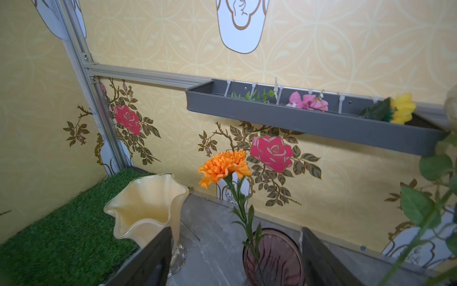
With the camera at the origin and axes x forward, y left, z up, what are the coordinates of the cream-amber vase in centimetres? 36.5, 20.1, -13.9
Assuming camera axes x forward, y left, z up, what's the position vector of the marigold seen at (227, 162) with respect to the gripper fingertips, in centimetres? 11.5, 0.8, 2.8
